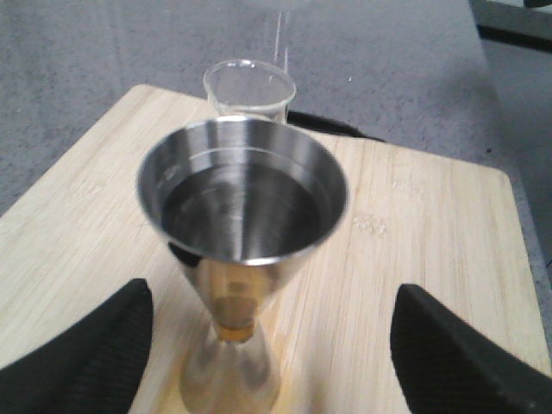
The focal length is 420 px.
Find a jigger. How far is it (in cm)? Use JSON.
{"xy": [242, 194], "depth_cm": 11.4}
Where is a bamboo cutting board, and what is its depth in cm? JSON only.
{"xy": [429, 222], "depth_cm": 25.4}
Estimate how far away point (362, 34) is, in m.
0.483
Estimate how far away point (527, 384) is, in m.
0.071
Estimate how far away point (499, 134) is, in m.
0.364
